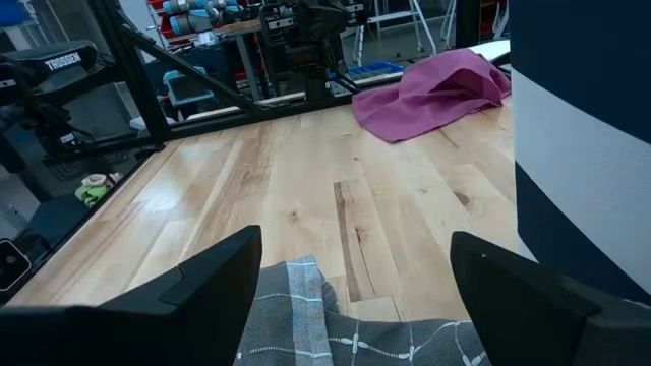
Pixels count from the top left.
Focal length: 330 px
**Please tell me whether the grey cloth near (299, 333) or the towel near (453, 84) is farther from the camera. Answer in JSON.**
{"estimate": "towel"}

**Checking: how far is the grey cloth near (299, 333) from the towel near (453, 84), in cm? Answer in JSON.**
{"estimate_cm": 42.7}

